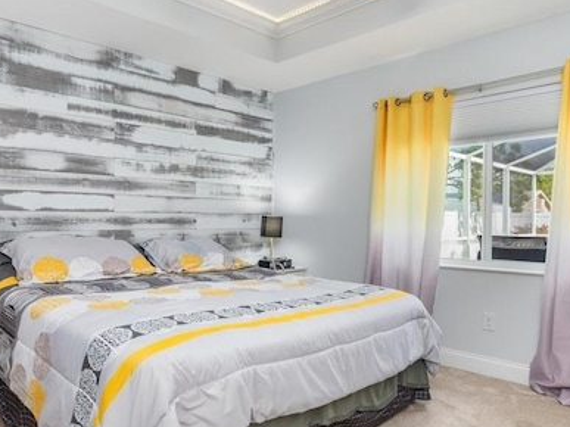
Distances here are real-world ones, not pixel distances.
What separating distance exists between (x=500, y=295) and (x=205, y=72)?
294 cm

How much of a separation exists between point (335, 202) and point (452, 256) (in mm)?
1099

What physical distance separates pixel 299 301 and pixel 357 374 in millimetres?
421

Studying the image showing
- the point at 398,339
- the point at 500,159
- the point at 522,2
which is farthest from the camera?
the point at 500,159

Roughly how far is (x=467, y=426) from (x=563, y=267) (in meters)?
1.19

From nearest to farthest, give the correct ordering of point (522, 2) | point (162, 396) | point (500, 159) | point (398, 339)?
point (162, 396), point (398, 339), point (522, 2), point (500, 159)

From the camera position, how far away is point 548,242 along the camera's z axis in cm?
325

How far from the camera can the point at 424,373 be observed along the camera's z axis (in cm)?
286

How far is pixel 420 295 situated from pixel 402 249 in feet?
1.20

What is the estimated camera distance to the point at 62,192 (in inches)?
130

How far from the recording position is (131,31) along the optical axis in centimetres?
327

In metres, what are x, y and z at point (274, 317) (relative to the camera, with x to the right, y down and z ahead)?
(-0.05, 0.44, 2.05)

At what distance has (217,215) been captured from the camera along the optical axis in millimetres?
4415

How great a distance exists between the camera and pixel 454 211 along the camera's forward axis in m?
3.95

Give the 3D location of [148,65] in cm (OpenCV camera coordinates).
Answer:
(-112, -120, 383)

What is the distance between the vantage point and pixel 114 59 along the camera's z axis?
142 inches

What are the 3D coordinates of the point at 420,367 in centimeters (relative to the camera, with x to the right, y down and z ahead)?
(75, 87, 283)

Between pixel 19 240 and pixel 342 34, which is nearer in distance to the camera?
pixel 19 240

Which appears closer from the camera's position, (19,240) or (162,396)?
(162,396)

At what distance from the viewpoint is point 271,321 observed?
78.5 inches

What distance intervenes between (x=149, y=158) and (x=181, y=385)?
8.71 ft

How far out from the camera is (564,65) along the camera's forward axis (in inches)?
126
